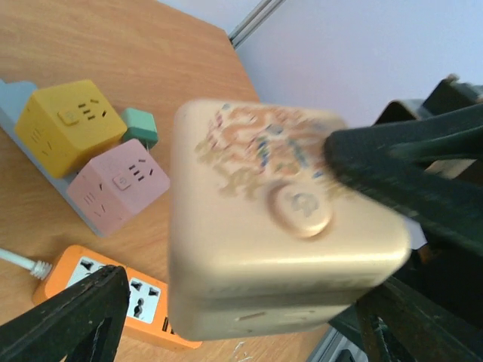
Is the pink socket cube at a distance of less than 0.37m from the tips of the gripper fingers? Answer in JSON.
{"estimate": true}
